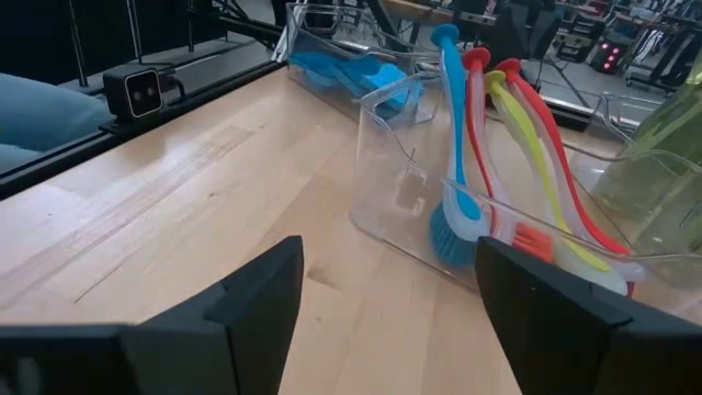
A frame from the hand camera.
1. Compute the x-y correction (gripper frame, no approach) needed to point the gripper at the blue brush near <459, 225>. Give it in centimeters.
right by 7.3 centimeters and down by 6.1 centimeters
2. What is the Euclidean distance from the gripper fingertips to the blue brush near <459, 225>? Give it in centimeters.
17.7 centimeters
